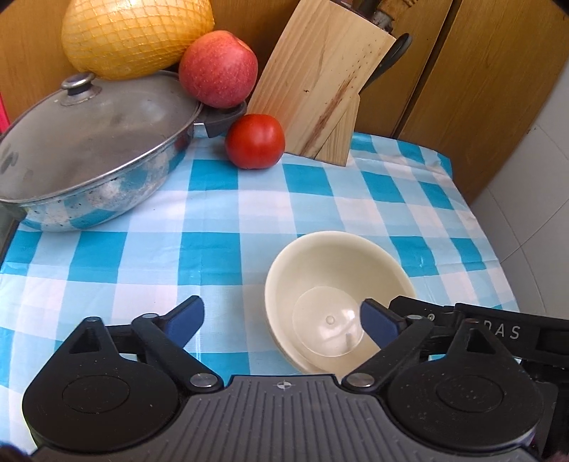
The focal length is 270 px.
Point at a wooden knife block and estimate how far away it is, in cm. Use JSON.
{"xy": [320, 85], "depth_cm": 26.6}
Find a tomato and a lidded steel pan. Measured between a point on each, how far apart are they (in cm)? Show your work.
Tomato: at (255, 144), depth ≈ 27.3 cm
Lidded steel pan: at (89, 149), depth ≈ 25.6 cm
Offset across the image ≈ 21.7 cm
Depth offset = 27.3 − 25.6 = 1.7 cm
Distance = √(offset across the image² + depth offset²) = √(21.7² + 1.7²) = 21.8 cm
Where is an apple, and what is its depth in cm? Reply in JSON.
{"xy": [218, 67], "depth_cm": 19.7}
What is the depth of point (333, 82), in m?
0.262
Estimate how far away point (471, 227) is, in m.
0.350
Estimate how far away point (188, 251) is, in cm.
22.8
